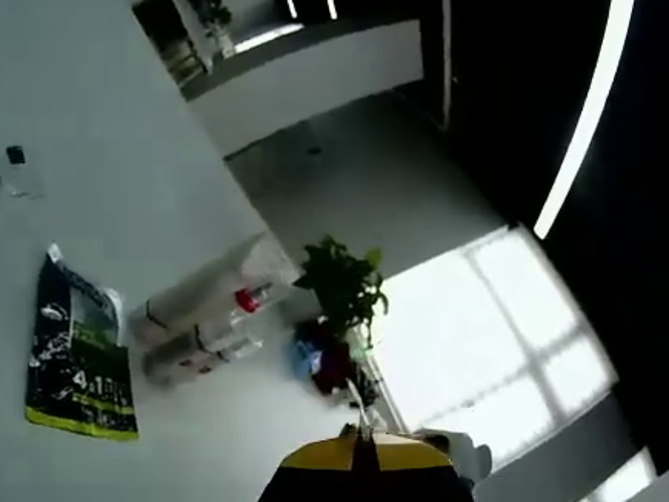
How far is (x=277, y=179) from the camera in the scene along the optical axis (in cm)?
324.1

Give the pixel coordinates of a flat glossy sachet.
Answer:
[76,356]

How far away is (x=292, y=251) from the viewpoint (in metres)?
2.87

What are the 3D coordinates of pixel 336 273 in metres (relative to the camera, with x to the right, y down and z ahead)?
(0.005, 0.074, 1.076)

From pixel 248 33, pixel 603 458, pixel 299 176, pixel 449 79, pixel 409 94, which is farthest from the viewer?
pixel 248 33

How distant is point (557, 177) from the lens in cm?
184.7

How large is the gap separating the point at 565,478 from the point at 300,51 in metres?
3.95

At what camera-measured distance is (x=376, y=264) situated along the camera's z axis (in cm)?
116.0

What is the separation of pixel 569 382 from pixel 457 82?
2881 millimetres

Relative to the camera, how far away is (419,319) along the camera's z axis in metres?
2.40

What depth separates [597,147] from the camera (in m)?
1.74

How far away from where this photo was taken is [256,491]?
336 millimetres

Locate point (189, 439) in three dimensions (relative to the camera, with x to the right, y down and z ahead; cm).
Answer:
(-16.4, 19.9, 28.8)

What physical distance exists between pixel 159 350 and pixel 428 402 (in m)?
2.23

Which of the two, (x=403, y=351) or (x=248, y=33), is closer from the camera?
(x=403, y=351)

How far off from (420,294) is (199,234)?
2.12 m

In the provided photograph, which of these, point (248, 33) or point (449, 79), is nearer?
point (449, 79)

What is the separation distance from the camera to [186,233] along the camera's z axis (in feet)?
1.87
